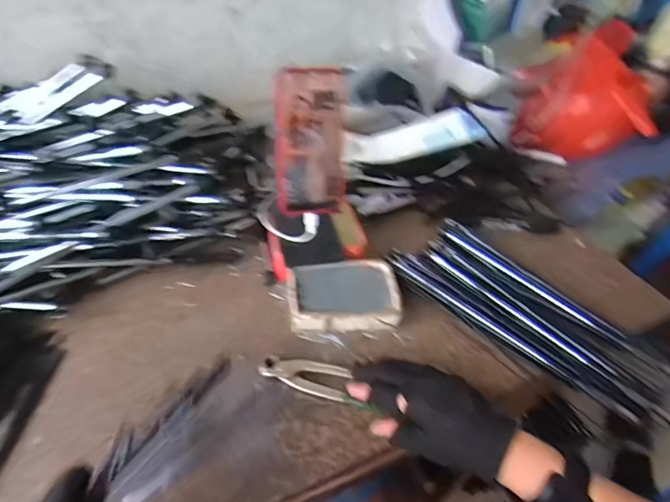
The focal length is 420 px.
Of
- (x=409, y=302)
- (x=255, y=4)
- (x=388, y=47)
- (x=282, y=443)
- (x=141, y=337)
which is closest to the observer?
(x=282, y=443)

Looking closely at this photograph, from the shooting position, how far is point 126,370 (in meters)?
0.450

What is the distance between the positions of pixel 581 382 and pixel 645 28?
0.979 meters

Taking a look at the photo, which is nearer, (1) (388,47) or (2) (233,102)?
(2) (233,102)

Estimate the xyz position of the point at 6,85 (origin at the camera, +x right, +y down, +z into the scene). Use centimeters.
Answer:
(-49.9, -25.0, 59.6)

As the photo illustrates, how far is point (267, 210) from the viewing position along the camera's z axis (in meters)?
0.581

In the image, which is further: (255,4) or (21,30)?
(255,4)

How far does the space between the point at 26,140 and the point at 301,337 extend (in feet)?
1.467

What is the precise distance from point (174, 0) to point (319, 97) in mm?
370

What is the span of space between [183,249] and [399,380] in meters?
0.328

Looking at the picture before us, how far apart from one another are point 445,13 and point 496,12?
0.300 ft

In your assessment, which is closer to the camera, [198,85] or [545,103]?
[198,85]

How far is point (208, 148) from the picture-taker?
52.4cm

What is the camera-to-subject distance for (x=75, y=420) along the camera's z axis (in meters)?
0.404

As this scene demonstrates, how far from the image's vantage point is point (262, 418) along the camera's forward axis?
42.0cm

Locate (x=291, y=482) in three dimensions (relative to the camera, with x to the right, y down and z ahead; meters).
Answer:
(-0.042, 0.216, 0.388)

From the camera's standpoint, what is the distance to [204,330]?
491 mm

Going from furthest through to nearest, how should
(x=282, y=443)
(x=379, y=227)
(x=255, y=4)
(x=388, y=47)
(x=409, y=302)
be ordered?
(x=388, y=47), (x=255, y=4), (x=379, y=227), (x=409, y=302), (x=282, y=443)

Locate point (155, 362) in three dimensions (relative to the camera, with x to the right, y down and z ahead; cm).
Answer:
(-20.5, 12.7, 46.0)

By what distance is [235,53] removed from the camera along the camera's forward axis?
0.728m

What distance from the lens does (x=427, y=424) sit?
0.385m

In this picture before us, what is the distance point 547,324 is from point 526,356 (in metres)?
0.056

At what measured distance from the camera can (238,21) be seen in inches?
27.93
